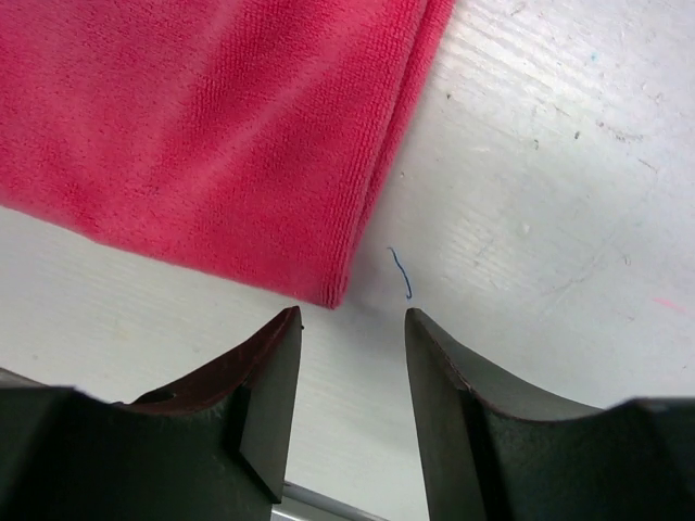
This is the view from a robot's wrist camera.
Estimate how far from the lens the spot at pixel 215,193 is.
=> ~5.9 inches
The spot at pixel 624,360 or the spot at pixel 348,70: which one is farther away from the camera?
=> the spot at pixel 624,360
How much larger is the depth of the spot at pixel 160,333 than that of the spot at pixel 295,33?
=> ~2.5 inches
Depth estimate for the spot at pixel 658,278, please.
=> ~6.5 inches
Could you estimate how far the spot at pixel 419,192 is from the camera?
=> ~6.2 inches
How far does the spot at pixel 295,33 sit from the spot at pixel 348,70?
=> ~0.8 inches
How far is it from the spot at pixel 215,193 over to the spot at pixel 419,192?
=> ~2.9 inches
